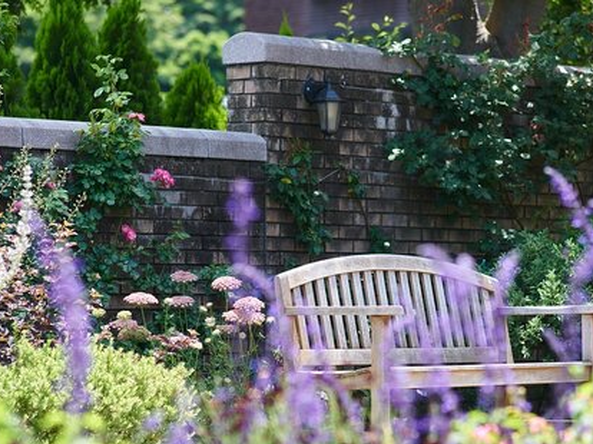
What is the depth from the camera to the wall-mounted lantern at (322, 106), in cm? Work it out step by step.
Opposite edges: (309, 78), (337, 131)
True size parallel to the image plane ≈ 36.3 cm
Size in pixels = √((337 − 309)² + (131 − 78)²) = 60 px
Focal length ≈ 2430 px
Distance from the camera = focal length × true size / size in pixels = 2430 × 36.3 / 60 = 1470.2 cm
